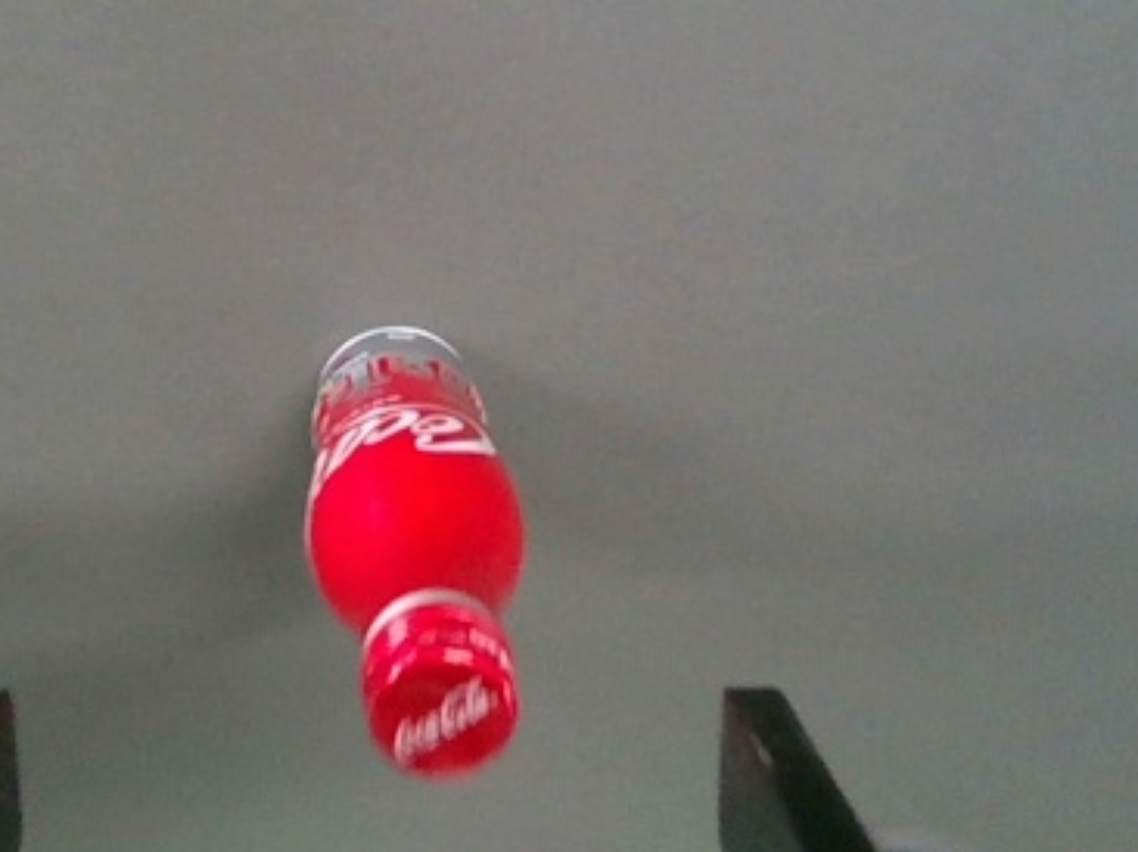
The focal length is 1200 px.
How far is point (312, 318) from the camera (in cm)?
37.8
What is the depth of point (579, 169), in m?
0.376
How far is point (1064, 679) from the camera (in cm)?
43.3
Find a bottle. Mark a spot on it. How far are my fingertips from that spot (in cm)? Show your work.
Where the fingertips would meet: at (355, 712), depth: about 15.5 cm
Bottle: at (411, 514), depth: about 24.3 cm
Forward = object depth - fingertip depth = 24.3 - 15.5 = 8.8 cm
Right of the fingertips: about 0.6 cm
Down from the fingertips: about -1.0 cm
Total distance = sqrt(forward^2 + right^2 + down^2) = sqrt(8.8^2 + 0.6^2 + (-1.0)^2) = 8.9 cm
